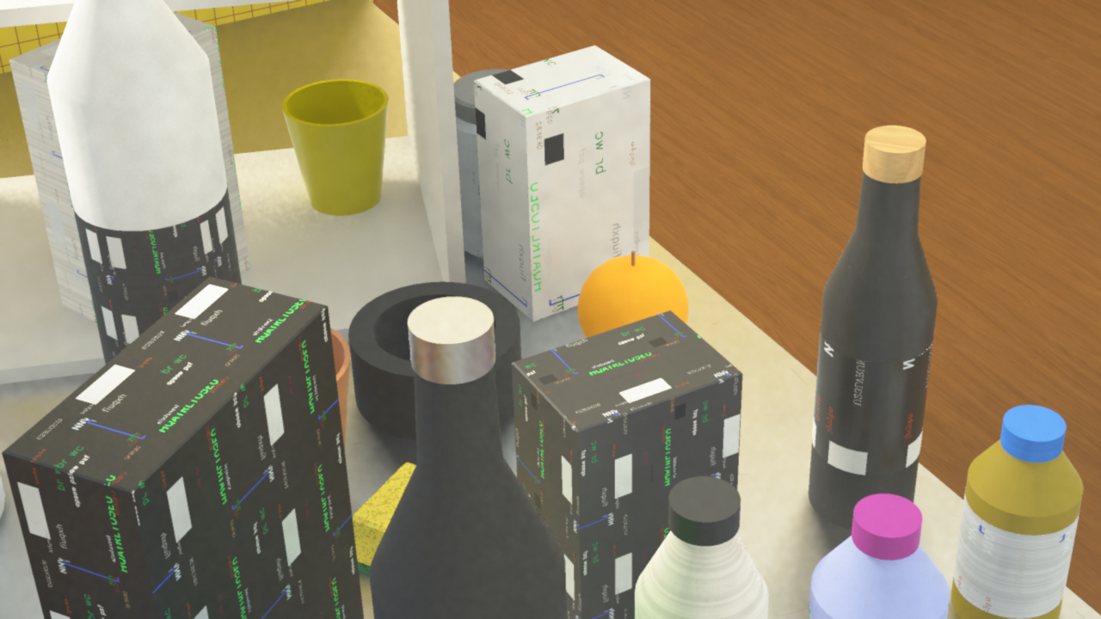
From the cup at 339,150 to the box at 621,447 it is 48.2 cm.
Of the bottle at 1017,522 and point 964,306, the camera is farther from point 964,306.
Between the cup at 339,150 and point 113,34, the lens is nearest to point 113,34.
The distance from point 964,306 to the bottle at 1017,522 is 145.3 cm.
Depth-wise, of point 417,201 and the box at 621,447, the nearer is the box at 621,447.
